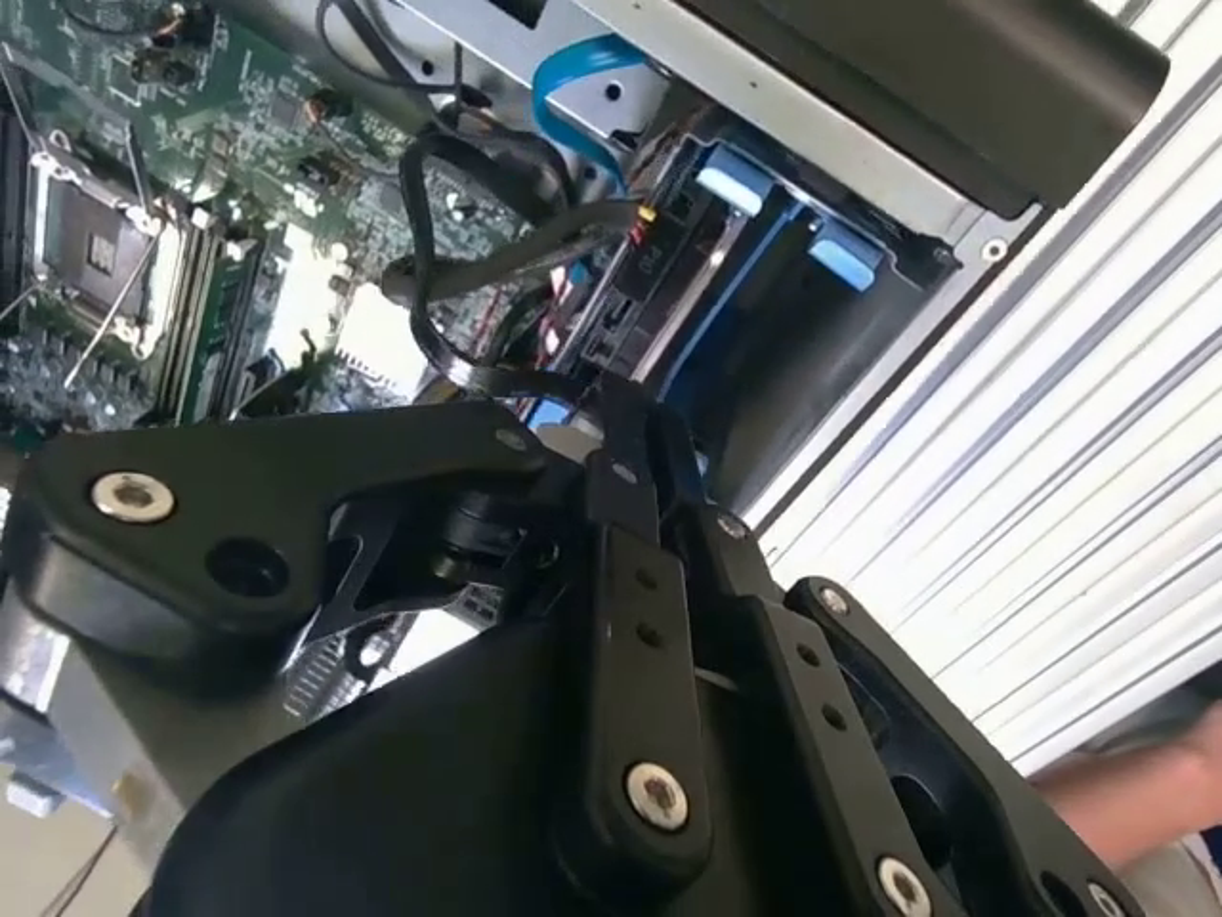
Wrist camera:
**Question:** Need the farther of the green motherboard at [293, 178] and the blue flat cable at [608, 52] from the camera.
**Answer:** The green motherboard.

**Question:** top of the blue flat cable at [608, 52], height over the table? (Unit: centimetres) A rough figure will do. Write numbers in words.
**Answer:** Seventeen centimetres.

